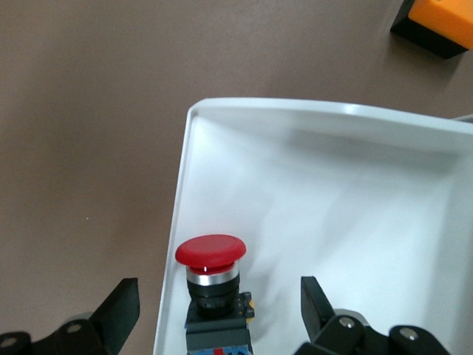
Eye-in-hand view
<question>Find the gripper displacement, left-right and up-down in the camera view, that aligns it with the red cap at (212, 253).
(A) left 0.3 centimeters, down 2.2 centimeters (B) left 0.3 centimeters, up 2.2 centimeters</question>
<answer>B</answer>
